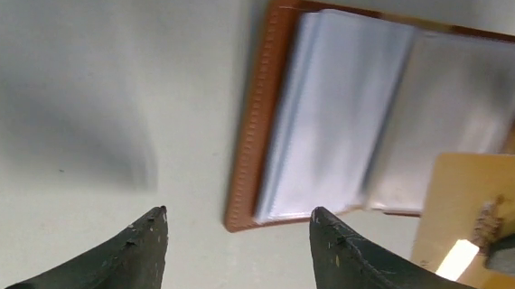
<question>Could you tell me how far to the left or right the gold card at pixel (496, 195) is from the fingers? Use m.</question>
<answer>right by 0.102</answer>
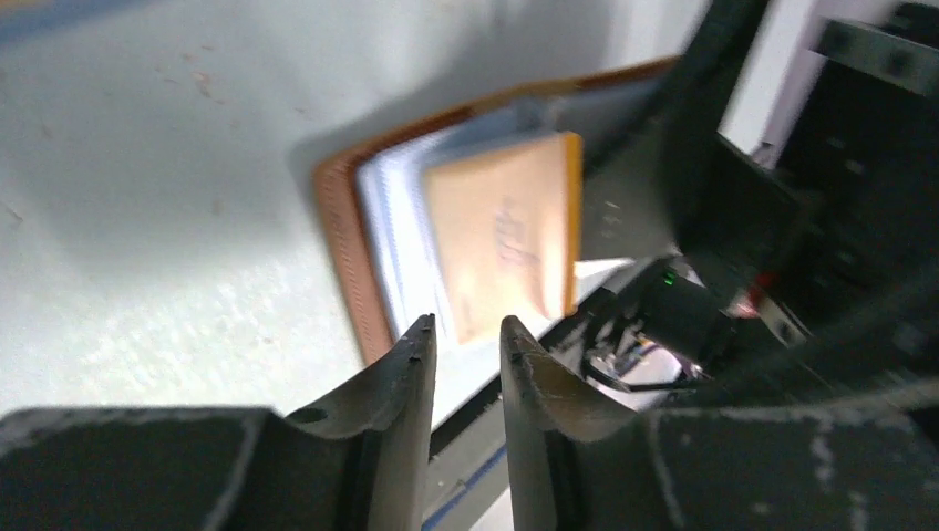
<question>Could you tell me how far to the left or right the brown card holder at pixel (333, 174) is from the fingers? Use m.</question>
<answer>left by 0.037</answer>
